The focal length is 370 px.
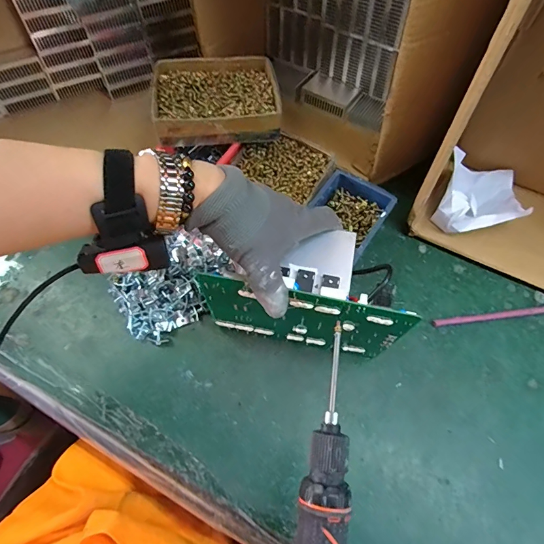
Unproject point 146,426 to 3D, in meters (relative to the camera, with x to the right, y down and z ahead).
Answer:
(-0.137, 0.168, 0.407)

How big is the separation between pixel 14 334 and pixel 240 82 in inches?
18.02

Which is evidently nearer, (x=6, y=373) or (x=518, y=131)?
(x=6, y=373)

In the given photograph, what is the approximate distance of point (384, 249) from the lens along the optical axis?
52.1 centimetres

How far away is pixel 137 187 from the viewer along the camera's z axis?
10.49 inches

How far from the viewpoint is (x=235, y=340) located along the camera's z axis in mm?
456

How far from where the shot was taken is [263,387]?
42.9 cm

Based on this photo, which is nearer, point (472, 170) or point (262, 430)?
point (262, 430)

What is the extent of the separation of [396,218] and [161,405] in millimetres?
403

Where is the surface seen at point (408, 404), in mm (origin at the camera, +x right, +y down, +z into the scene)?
(155, 150, 424)

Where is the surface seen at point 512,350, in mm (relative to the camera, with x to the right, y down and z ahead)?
(291, 94, 452)

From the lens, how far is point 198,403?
42.4 cm

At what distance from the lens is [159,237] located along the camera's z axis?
1.026ft

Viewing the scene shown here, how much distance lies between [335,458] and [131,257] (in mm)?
229

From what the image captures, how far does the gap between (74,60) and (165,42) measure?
0.522 feet

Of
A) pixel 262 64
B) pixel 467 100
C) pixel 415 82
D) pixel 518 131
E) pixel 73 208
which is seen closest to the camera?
pixel 73 208

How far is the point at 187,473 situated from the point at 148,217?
0.891ft

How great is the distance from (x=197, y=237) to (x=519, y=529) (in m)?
0.48

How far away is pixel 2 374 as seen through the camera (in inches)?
17.34

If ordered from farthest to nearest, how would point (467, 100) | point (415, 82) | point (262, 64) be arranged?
point (262, 64) → point (415, 82) → point (467, 100)

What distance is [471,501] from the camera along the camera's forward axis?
37.8cm

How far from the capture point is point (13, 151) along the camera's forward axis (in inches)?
9.64

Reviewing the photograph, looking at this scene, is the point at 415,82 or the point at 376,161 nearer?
the point at 415,82
